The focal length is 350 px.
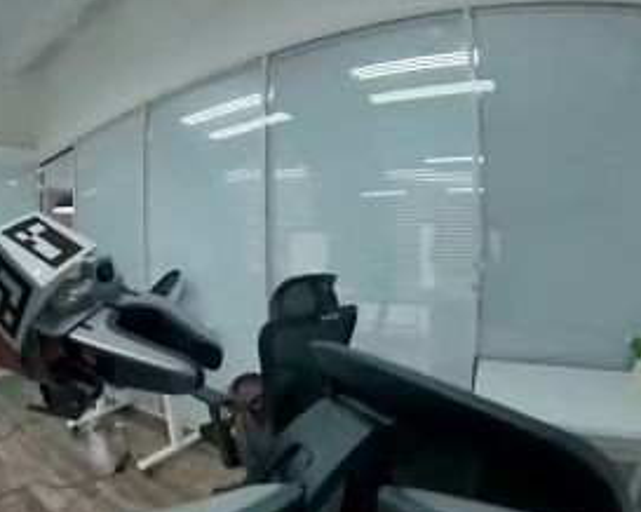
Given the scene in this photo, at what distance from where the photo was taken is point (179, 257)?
2285 millimetres

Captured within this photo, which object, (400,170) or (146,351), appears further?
(400,170)

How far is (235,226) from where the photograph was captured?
2063 millimetres

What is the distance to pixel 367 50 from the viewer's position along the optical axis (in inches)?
66.16

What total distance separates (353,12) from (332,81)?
37.9 centimetres

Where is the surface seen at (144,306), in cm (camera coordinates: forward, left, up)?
(28.4, 14.9, -3.9)

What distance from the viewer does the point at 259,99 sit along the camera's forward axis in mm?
1977

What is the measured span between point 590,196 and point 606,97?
0.43 metres

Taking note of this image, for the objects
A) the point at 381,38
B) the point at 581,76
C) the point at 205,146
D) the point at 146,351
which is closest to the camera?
the point at 146,351

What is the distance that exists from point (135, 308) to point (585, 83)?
1748mm

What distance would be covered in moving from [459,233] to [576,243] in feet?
1.65

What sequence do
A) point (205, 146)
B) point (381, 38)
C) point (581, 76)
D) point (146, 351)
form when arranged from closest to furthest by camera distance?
1. point (146, 351)
2. point (581, 76)
3. point (381, 38)
4. point (205, 146)

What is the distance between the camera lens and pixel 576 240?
1.25m

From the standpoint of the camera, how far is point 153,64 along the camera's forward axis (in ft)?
7.73

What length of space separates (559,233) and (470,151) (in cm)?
52.0

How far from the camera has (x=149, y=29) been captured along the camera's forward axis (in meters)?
2.38

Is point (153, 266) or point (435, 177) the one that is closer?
point (435, 177)

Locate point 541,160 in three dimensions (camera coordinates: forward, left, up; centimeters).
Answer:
(131.8, -90.4, 42.5)

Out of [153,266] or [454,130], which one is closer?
[454,130]

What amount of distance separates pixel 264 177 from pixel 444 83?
103.3 centimetres

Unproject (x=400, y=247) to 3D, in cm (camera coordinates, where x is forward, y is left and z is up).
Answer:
(162.2, -36.8, 4.3)

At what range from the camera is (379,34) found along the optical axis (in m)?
1.65

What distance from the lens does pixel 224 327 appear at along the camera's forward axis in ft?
7.00
